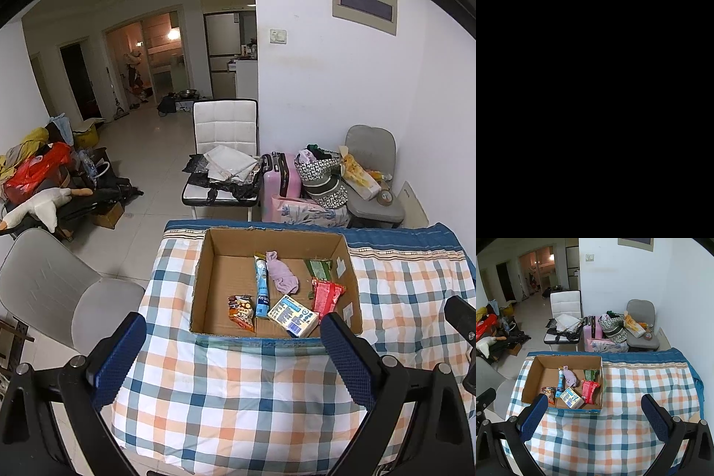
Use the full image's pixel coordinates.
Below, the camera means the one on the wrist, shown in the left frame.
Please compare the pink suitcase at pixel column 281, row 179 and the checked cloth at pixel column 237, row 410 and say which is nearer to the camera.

The checked cloth

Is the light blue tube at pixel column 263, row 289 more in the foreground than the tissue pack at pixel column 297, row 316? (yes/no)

No

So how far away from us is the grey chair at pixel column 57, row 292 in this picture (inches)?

28.0 inches

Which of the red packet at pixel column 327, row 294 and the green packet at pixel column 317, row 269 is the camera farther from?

The green packet

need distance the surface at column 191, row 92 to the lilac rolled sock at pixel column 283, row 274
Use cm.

377.8 centimeters

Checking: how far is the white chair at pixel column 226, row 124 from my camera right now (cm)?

127.4 centimeters

